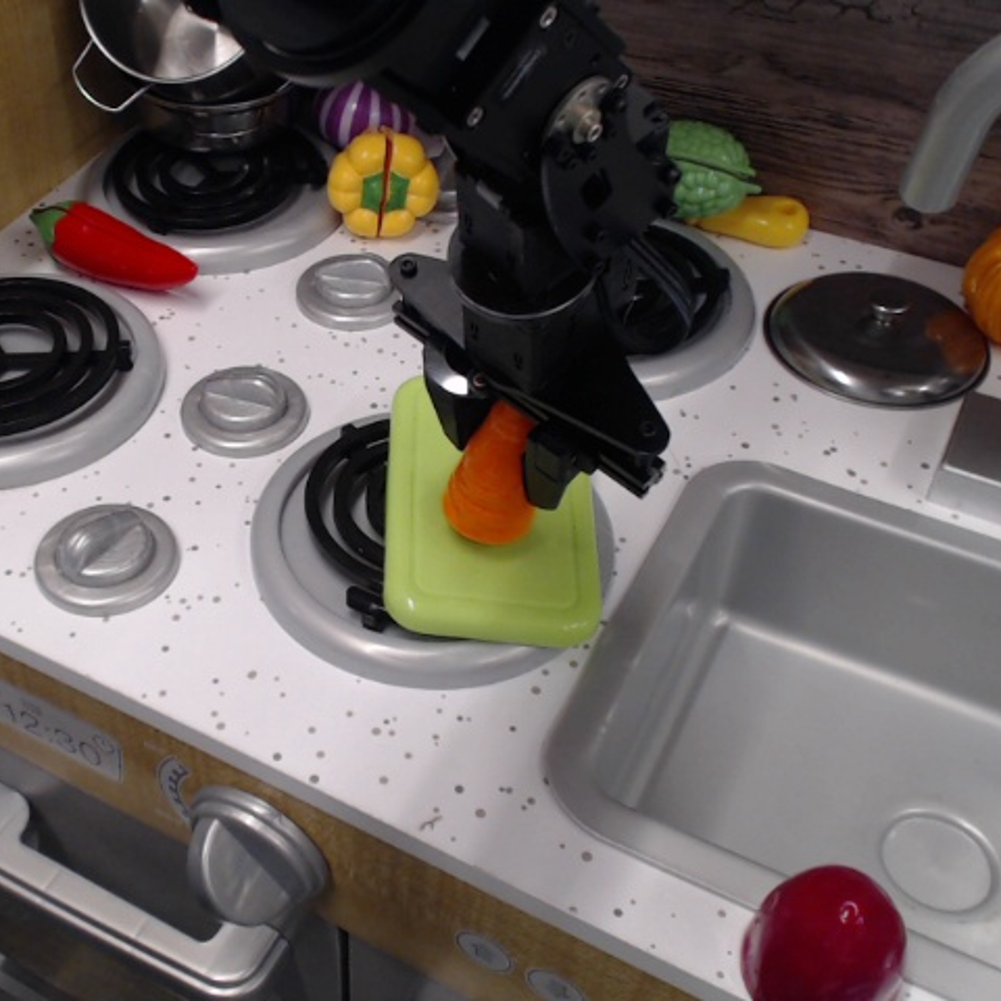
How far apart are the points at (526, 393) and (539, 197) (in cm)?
7.9
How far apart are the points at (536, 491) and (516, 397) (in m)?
0.034
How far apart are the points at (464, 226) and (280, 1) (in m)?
0.128
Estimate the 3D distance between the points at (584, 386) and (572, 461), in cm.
2.4
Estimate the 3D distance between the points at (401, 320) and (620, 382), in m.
0.080
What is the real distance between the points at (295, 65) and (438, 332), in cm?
17.6
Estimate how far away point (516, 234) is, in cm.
30.5
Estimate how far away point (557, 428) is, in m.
0.375
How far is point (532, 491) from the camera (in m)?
0.407
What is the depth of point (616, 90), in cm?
26.8
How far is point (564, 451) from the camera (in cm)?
37.2
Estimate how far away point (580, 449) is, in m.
0.373
